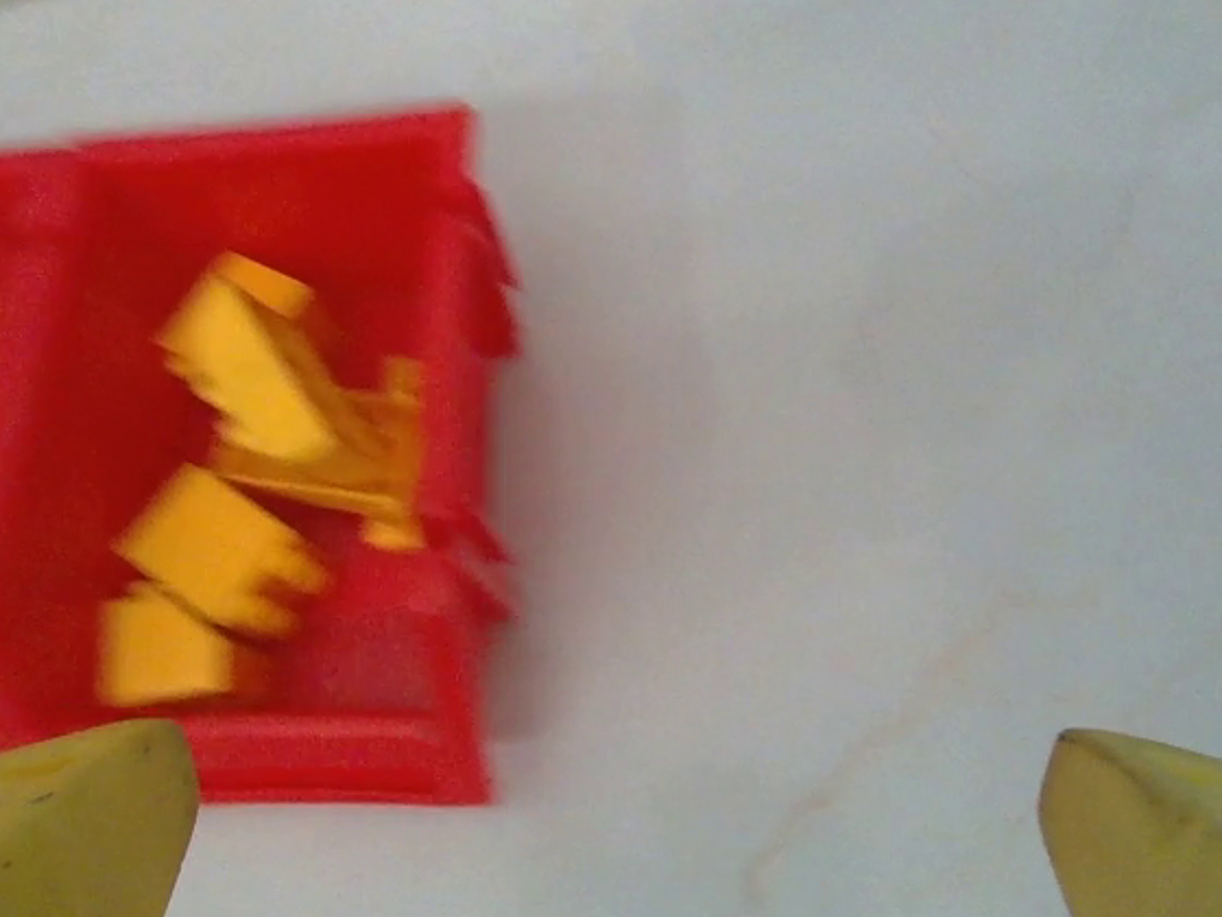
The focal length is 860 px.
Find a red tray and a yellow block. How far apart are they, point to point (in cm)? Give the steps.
Red tray: at (79, 243), depth ≈ 23.2 cm
Yellow block: at (201, 540), depth ≈ 23.6 cm
Gap across the image ≈ 8.7 cm
Depth gap = 23.6 − 23.2 = 0.4 cm
Total distance = √(gap across the image² + depth gap²) = √(8.7² + 0.4²) = 8.7 cm
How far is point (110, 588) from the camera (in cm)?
23.9
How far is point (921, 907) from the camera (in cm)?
21.8
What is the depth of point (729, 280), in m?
0.291
